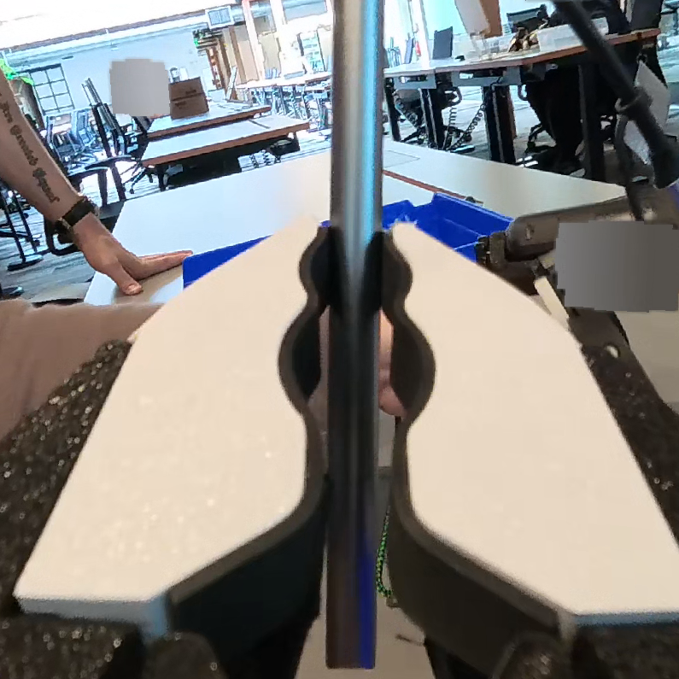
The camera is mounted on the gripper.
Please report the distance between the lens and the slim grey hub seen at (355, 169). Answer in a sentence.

The depth is 12.1 cm.

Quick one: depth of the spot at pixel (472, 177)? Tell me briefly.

120.7 cm from the camera.

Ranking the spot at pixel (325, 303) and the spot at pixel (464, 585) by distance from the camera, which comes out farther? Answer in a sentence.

It would be the spot at pixel (325, 303).

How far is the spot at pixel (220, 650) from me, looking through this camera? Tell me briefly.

7.4 cm from the camera.

